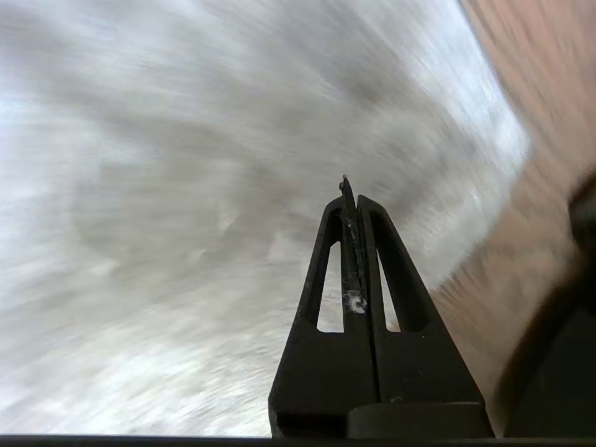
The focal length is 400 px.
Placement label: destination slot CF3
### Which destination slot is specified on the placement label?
The specified destination slot is CF3.

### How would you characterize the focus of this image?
The gripper is fairly sharp, whereas the background is noticeably blurred.

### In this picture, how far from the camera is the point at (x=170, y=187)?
Roughly 211 millimeters.

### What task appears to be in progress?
Possibly approaching or handling a whitish item

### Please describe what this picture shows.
The picture shows the tapered black fingers of a gripper, nearly closed, in front of a blurry, whitish, wrinkled-looking item on a brown surface, with a dark object at the right edge.

